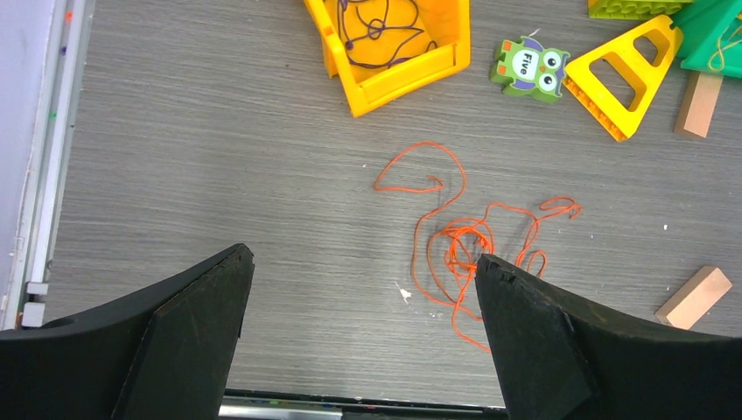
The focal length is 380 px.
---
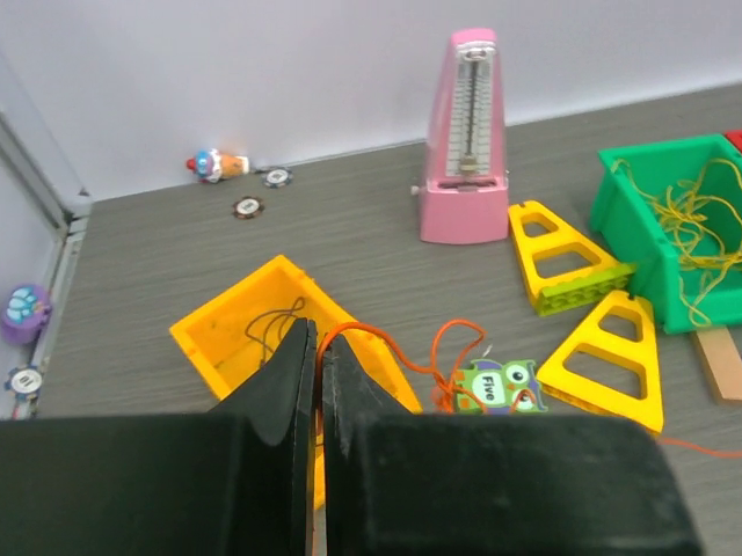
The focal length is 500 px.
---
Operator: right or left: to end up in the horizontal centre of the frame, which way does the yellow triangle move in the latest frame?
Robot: Left.
